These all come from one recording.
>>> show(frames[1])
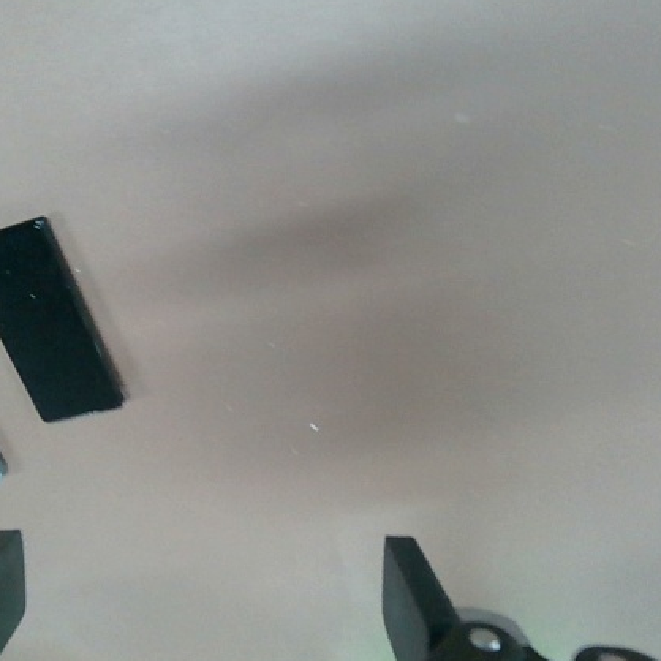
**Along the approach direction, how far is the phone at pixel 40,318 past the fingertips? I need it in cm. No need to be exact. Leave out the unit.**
31

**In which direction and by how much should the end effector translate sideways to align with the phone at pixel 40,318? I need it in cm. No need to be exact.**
left by 15

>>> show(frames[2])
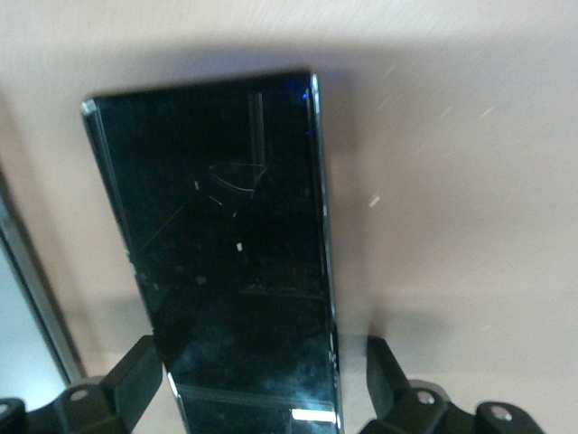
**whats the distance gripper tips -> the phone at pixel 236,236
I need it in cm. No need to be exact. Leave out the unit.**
8

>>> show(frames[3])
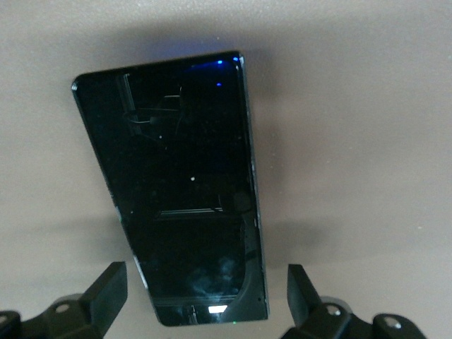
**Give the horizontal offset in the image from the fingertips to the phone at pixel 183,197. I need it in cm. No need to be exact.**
left by 1

